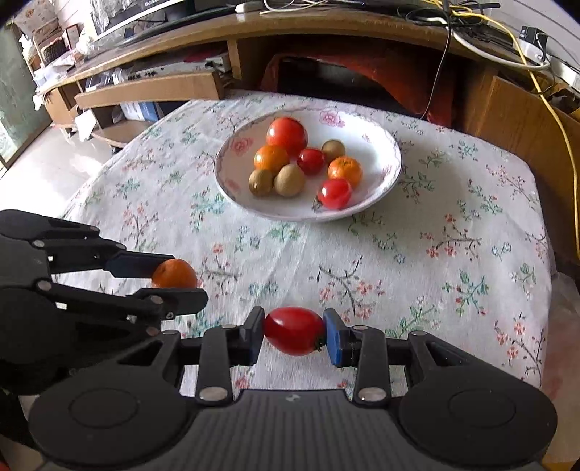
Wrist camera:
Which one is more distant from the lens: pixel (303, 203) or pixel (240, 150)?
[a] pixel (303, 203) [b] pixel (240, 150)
[b] pixel (240, 150)
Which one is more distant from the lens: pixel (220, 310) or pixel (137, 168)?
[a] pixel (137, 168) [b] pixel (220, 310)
[a] pixel (137, 168)
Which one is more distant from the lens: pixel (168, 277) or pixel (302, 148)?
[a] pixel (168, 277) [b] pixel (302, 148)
[b] pixel (302, 148)
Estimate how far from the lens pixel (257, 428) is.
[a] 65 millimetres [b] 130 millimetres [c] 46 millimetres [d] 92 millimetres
[c] 46 millimetres
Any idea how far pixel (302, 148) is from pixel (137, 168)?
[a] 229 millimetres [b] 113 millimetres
[a] 229 millimetres
